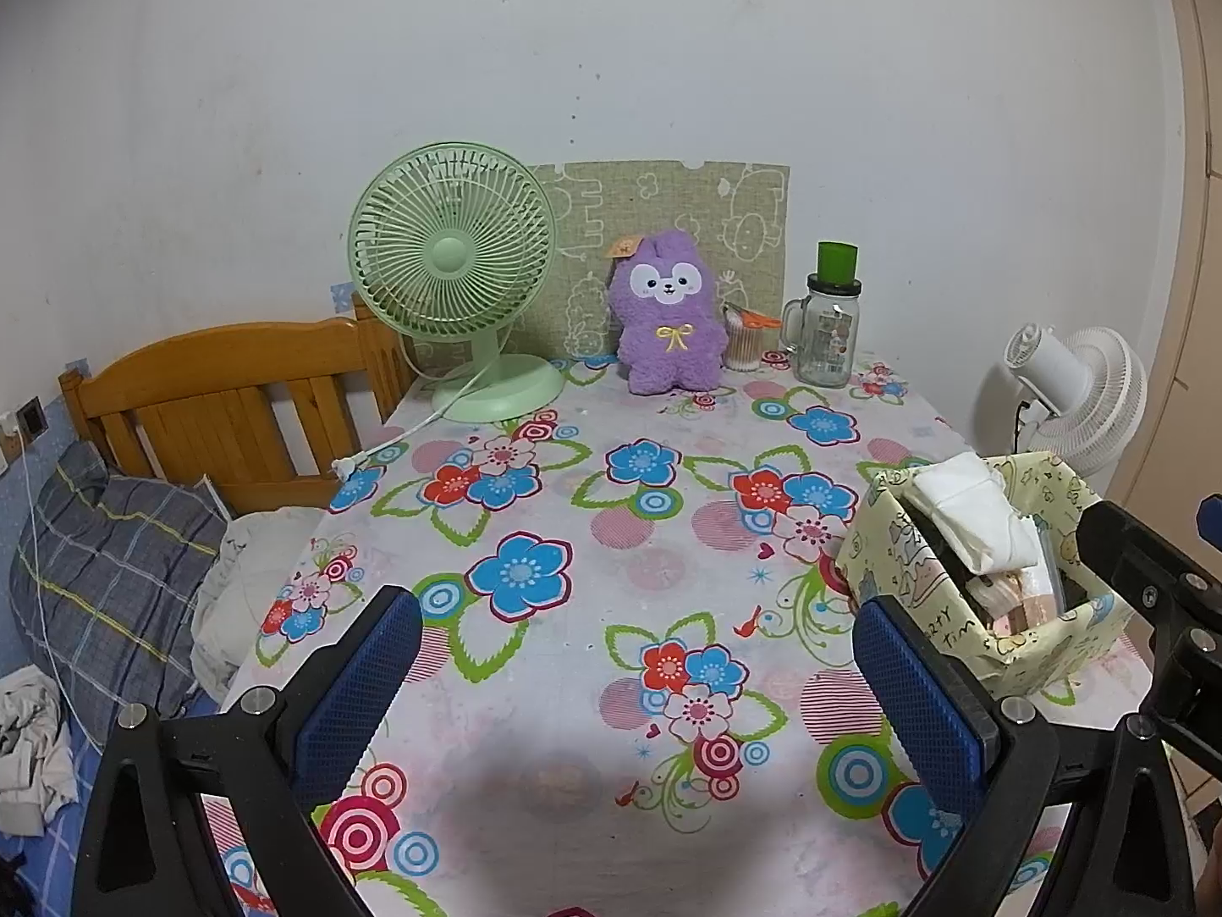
Of the two, the white cloth at pixel 960,494 and the wooden bedhead, the one nearest the camera is the white cloth.
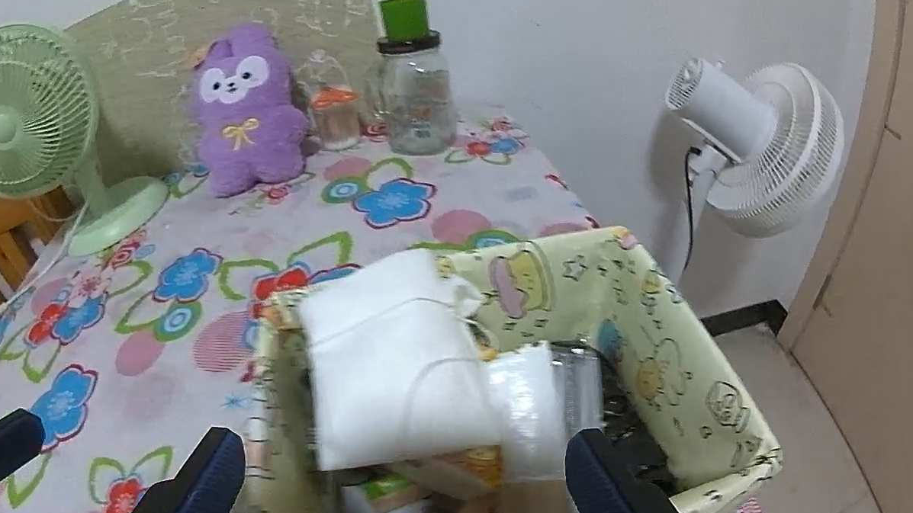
Of the two, the white cloth at pixel 397,376 and the green desk fan, the one nearest the camera is the white cloth.
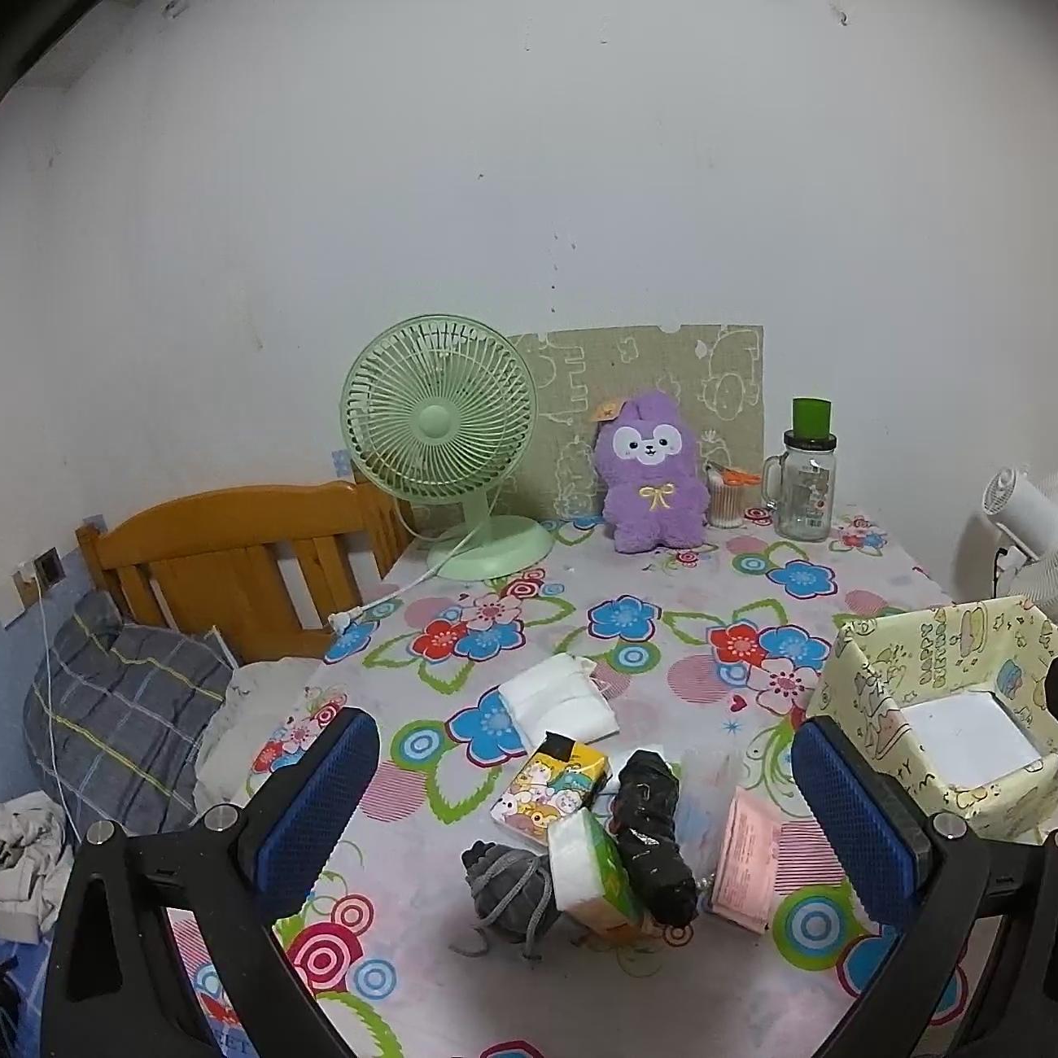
Of the two, the green fan and the headboard, the one nearest the camera is the green fan.
